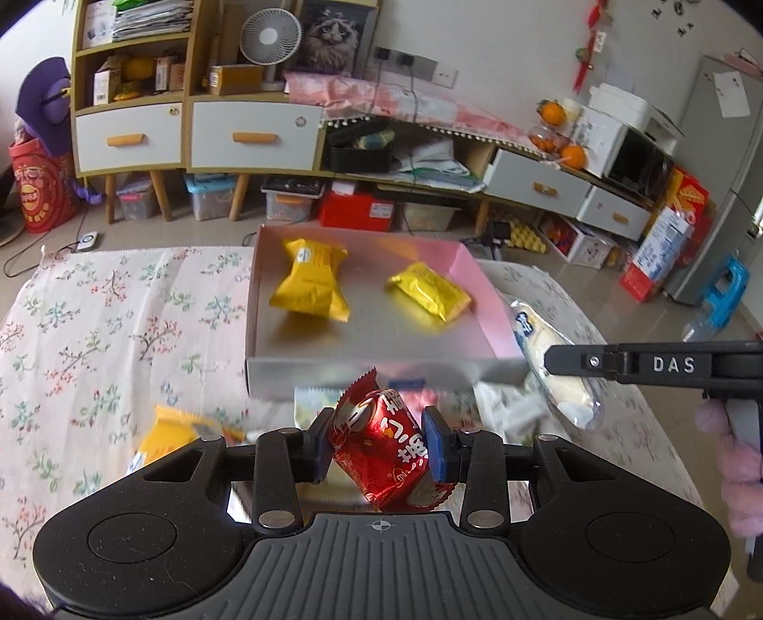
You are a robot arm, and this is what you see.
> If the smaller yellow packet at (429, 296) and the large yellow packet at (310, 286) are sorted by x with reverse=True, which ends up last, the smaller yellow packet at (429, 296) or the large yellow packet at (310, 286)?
The large yellow packet
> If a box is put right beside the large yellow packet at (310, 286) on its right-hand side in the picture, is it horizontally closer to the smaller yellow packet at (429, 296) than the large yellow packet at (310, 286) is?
Yes
